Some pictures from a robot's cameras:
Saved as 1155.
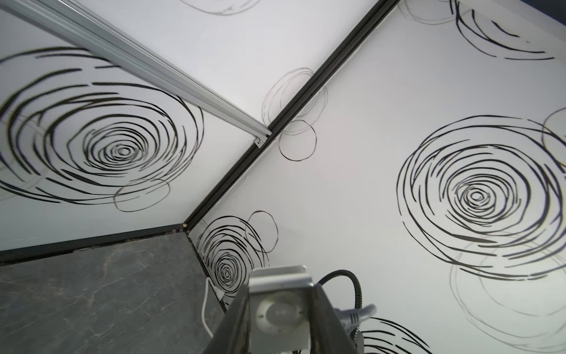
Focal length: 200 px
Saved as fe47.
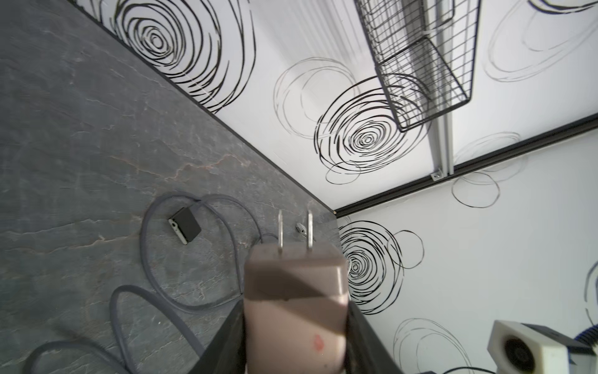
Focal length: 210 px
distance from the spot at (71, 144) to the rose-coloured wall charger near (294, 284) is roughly 291 millimetres
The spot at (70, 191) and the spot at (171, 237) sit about 109 millimetres from each other.
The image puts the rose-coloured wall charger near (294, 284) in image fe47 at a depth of 77 millimetres.
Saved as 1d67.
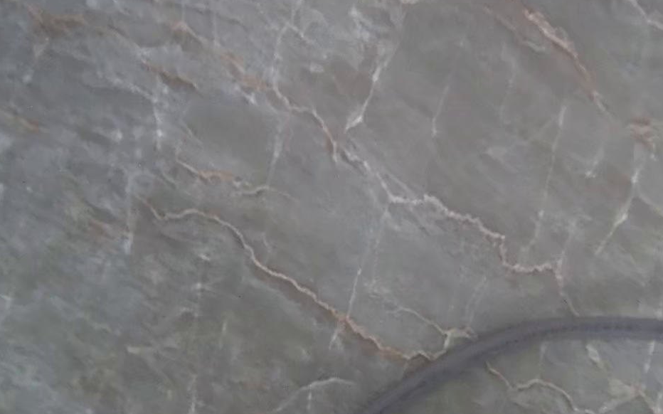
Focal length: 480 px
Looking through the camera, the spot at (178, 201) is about 107 millimetres away.
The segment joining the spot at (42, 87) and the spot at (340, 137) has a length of 64 millimetres.
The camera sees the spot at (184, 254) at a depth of 104 millimetres.
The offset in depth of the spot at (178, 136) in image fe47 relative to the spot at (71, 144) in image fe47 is 118 millimetres.
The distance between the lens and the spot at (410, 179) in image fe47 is 765 millimetres.
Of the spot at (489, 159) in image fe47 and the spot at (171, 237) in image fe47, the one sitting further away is the spot at (489, 159) in image fe47.
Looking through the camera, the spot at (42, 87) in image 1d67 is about 108 millimetres away.
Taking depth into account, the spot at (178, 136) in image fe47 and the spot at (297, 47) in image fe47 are 260 millimetres apart.
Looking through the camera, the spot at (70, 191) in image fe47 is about 209 millimetres away.
